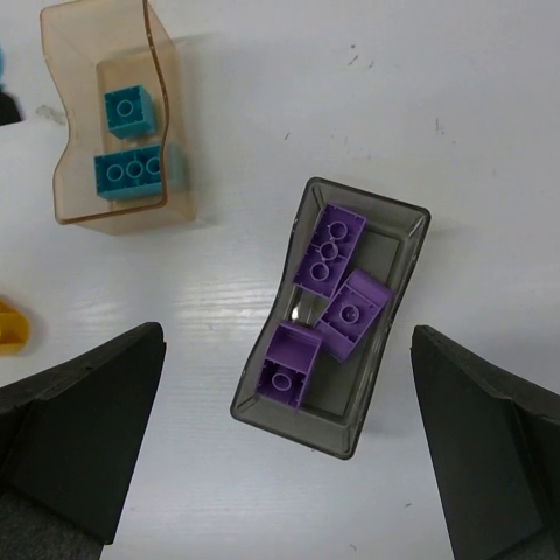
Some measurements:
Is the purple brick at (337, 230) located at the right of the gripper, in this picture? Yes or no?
yes
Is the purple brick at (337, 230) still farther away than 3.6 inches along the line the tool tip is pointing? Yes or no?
yes
